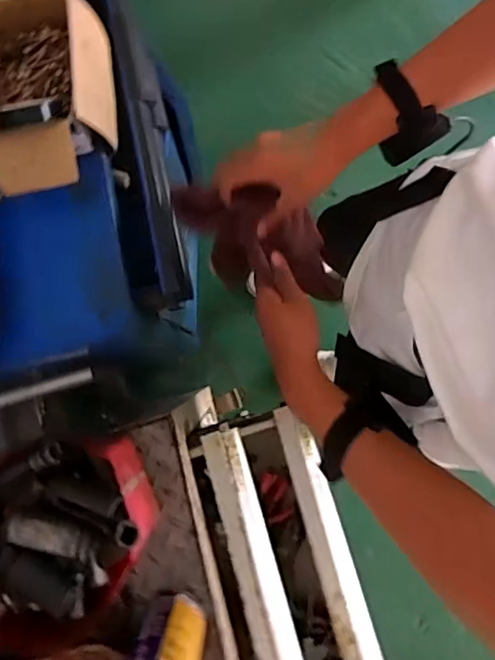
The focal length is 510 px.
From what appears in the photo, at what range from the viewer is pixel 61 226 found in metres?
0.52

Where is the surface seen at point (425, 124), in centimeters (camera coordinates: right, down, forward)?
(17.4, -20.6, 47.3)

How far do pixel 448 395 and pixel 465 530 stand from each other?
91mm

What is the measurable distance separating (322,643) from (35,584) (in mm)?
426

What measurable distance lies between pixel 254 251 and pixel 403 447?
22.8cm

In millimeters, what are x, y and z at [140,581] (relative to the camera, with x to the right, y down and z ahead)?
(-123, 257, 665)

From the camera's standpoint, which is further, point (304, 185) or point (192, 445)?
point (192, 445)

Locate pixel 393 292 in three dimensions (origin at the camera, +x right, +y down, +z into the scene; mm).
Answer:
(139, -46, 510)

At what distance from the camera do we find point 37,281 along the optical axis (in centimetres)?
50.7

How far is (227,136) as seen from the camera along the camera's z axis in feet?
4.92

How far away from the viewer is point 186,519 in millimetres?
681

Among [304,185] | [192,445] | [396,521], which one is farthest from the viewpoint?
[192,445]

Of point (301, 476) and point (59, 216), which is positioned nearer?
point (59, 216)

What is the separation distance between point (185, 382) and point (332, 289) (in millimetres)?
831

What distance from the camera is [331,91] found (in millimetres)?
1584

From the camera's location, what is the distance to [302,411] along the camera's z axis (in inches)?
20.94

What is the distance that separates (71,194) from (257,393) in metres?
1.02

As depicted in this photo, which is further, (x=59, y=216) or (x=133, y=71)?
(x=133, y=71)

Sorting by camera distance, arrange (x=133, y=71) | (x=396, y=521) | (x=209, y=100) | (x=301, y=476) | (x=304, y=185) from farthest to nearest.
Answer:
1. (x=209, y=100)
2. (x=301, y=476)
3. (x=133, y=71)
4. (x=304, y=185)
5. (x=396, y=521)

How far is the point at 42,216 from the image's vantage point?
508 mm

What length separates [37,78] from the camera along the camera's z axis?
1.609ft

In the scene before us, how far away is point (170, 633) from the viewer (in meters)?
0.57

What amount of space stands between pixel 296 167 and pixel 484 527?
317 millimetres
